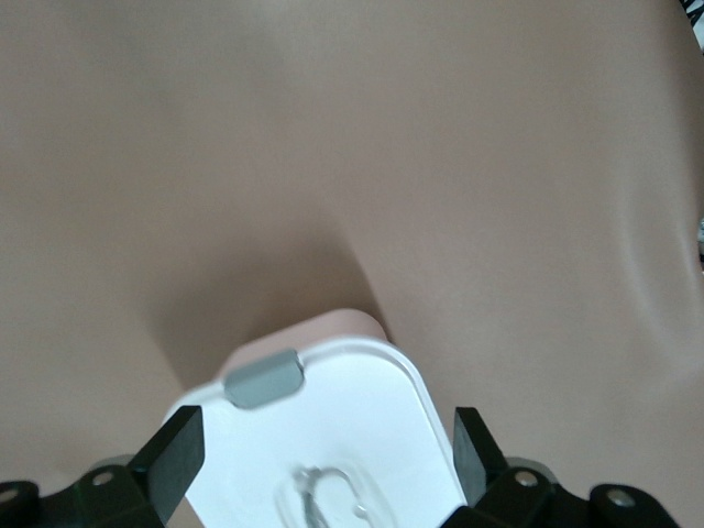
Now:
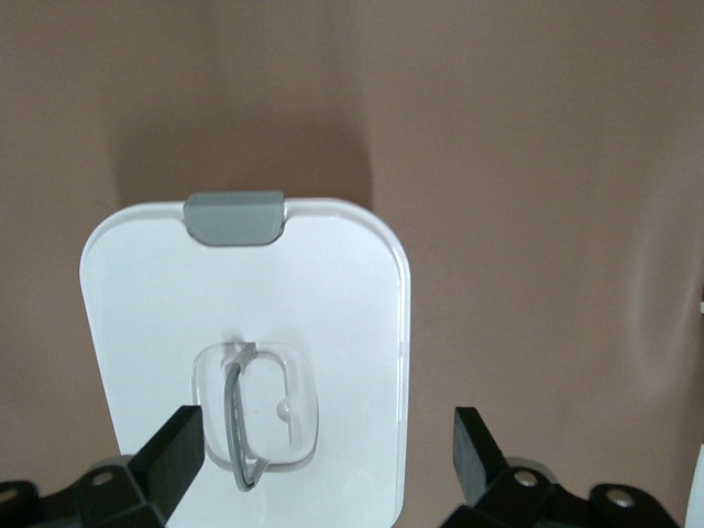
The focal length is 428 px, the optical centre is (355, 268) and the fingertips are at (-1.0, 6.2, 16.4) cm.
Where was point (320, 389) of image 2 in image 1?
[381, 485]
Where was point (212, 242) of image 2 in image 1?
[254, 404]
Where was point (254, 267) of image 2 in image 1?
[293, 412]
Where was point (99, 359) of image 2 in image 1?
[203, 521]
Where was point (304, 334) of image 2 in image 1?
[352, 448]
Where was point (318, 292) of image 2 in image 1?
[351, 412]
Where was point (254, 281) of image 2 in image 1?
[297, 421]
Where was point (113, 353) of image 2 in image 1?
[211, 512]
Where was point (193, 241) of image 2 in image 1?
[238, 409]
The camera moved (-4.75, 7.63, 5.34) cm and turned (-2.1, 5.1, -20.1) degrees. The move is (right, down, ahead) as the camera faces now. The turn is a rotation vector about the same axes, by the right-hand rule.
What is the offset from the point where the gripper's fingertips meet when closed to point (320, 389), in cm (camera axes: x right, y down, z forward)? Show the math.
Match in image 1: (381, 485)
Lens distortion: small
Without the rotation = (381, 485) rotated by (2.1, -5.1, 20.1) degrees = (271, 456)
Parallax in y = 456 - 389 = 67 px
Pixels from centre = 456 - 268 = 188 px
Depth = (focal length * move down - pixels from centre * move ahead) / parallax = (428 * 7.63 - 188 * 5.34) / 67 = (3265.64 - 1003.92) / 67 = 2261.72 / 67 = 33.8 cm
Right of the camera = (x - centre x) * depth / focal length = (320 - 355) * 33.8 / 428 = -2.8 cm
Down from the camera = (y - centre y) * depth / focal length = (389 - 268) * 33.8 / 428 = 9.6 cm
Offset = (right, down, depth) - fingertips = (-2.8, 9.6, 33.8) - (-1.0, 6.2, 16.4) = (-1.8, 3.4, 17.4) cm
Between the fingers? no
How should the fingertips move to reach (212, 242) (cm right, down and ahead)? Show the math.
Match in image 1: (254, 404)
Lens distortion: small
Without the rotation = (254, 404) rotated by (2.1, -5.1, 20.1) degrees = (176, 341)
Parallax in y = 341 - 242 = 99 px
Pixels from centre = 341 - 268 = 73 px
Depth = (focal length * move down - pixels from centre * move ahead) / parallax = (428 * 7.63 - 73 * 5.34) / 99 = (3265.64 - 389.82) / 99 = 2875.82 / 99 = 29.0 cm
Right of the camera = (x - centre x) * depth / focal length = (212 - 355) * 29.0 / 428 = -9.7 cm
Down from the camera = (y - centre y) * depth / focal length = (242 - 268) * 29.0 / 428 = -1.8 cm
Offset = (right, down, depth) - fingertips = (-9.7, -1.8, 29.0) - (-1.0, 6.2, 16.4) = (-8.7, -8.0, 12.6) cm
Between the fingers? no
